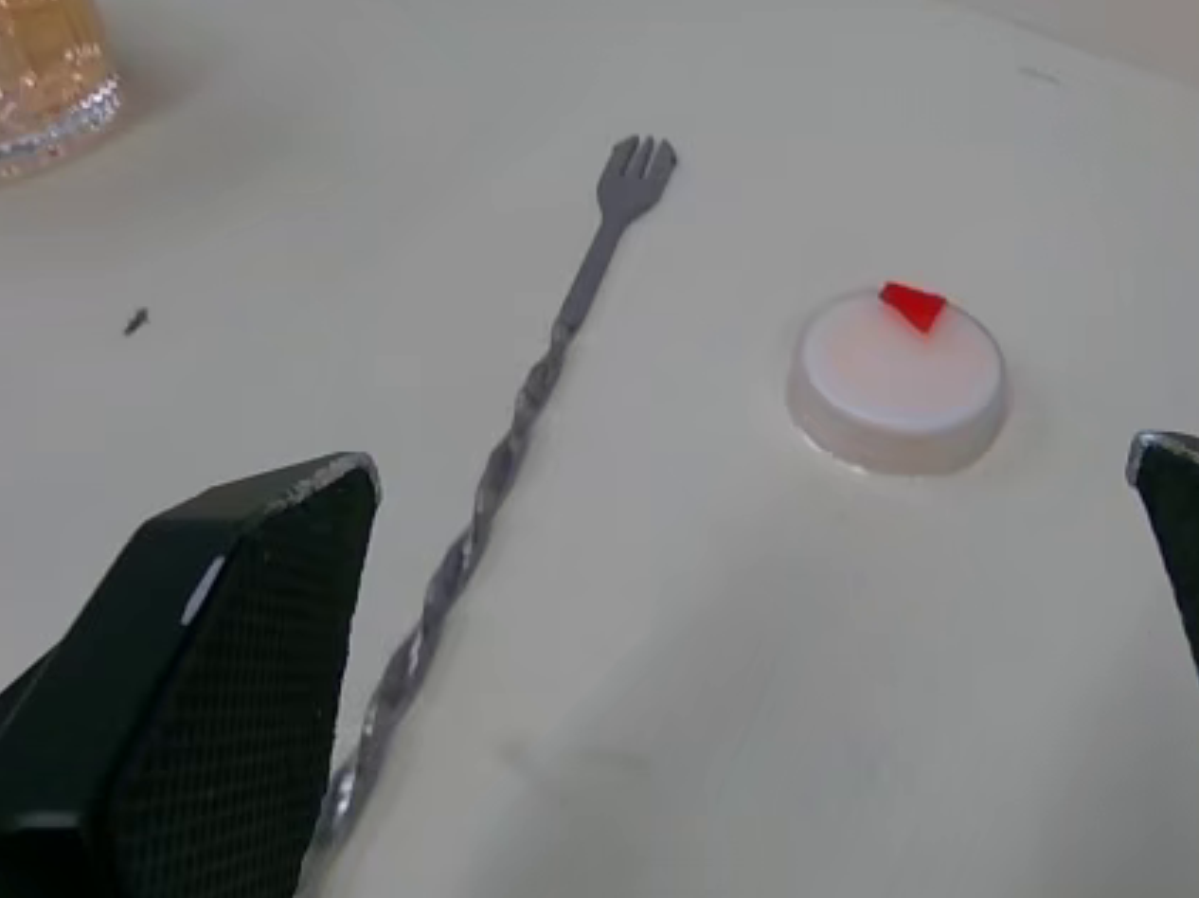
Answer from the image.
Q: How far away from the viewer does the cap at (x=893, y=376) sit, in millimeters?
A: 193
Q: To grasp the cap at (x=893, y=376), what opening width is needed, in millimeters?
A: 38
